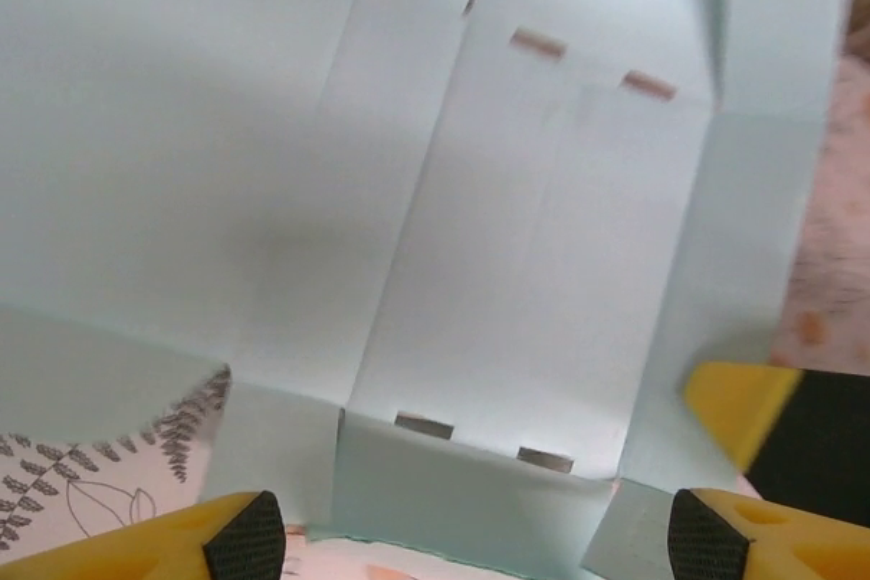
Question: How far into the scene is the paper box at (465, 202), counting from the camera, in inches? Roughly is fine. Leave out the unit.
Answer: 8

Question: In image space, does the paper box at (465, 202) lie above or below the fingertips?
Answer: above

